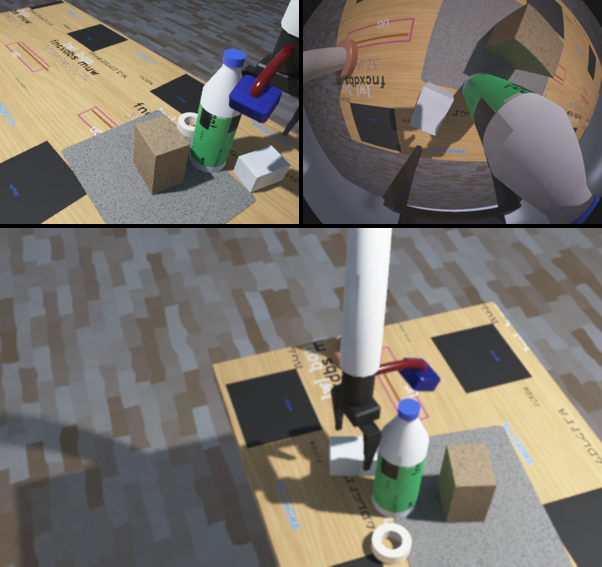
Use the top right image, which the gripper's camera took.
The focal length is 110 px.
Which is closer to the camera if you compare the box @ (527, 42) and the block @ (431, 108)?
The box is nearer.
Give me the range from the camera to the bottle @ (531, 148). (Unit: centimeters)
3.6 cm or so.
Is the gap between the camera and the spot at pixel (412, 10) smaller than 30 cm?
yes
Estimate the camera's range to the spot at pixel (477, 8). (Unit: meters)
Looks like 0.120 m.
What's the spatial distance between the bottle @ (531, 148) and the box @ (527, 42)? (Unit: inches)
About 3.9 in apart.
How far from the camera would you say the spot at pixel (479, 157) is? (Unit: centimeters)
That's 27.4 cm.
